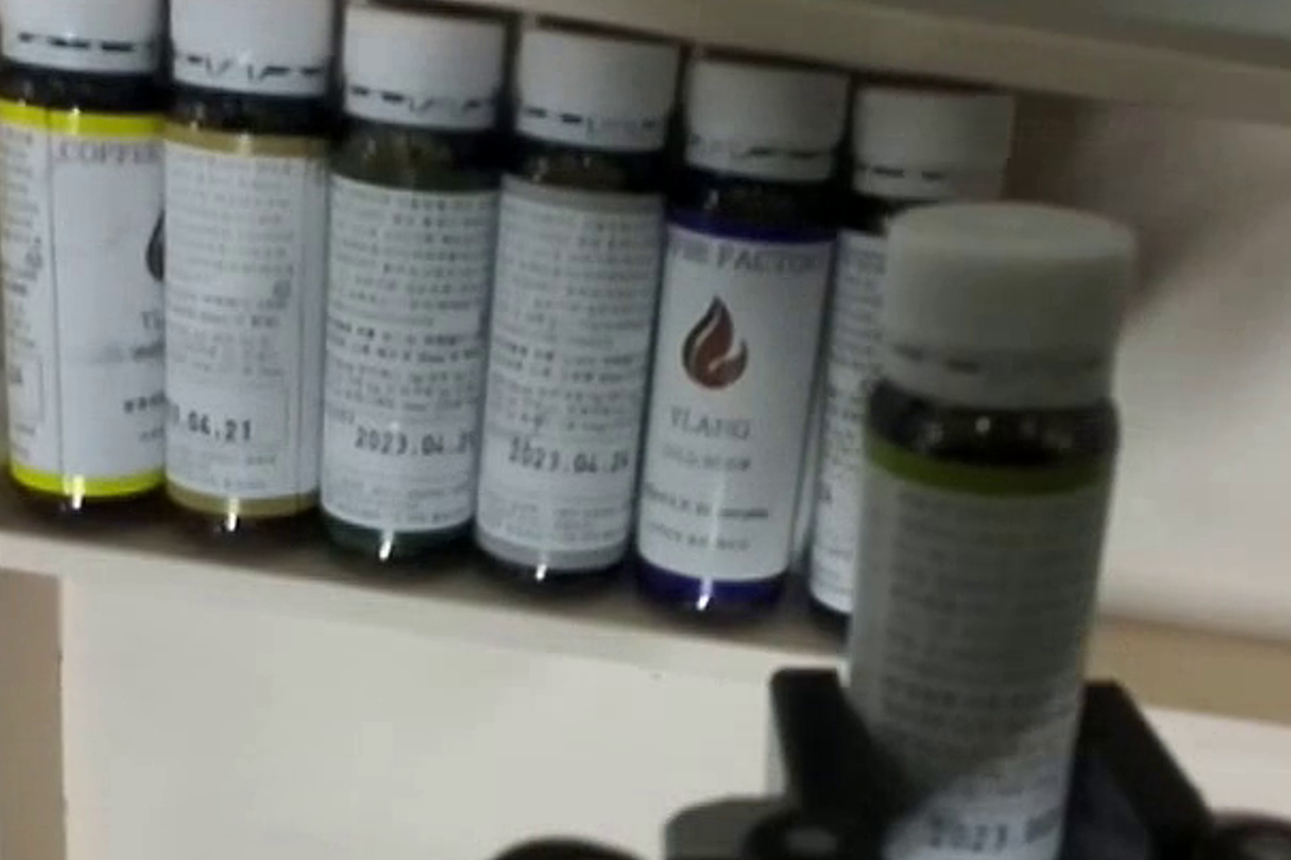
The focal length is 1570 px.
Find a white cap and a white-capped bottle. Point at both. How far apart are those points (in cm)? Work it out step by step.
White cap: at (1001, 267), depth ≈ 14.7 cm
White-capped bottle: at (993, 423), depth ≈ 15.0 cm
Offset across the image ≈ 1.4 cm
Depth offset = 15.0 − 14.7 = 0.3 cm
Straight-line distance = √(offset across the image² + depth offset²) = √(1.4² + 0.3²) = 1.4 cm
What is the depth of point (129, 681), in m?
0.271
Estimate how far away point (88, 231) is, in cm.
21.8
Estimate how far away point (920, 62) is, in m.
0.204
